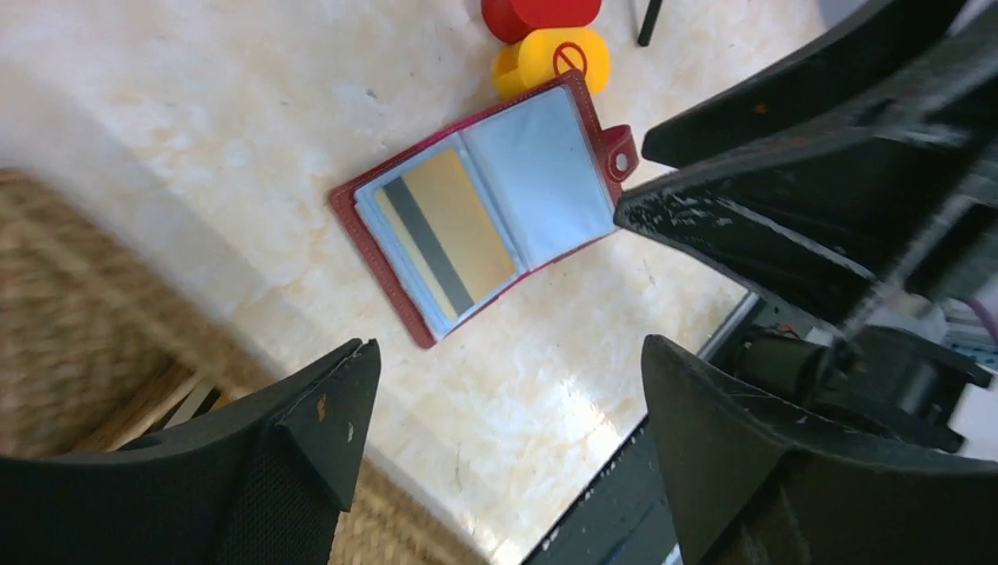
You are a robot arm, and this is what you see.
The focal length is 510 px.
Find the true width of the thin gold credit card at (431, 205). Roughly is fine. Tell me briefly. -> Looks like 5 cm.
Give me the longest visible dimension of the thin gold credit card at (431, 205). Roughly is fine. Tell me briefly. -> Approximately 8 cm.
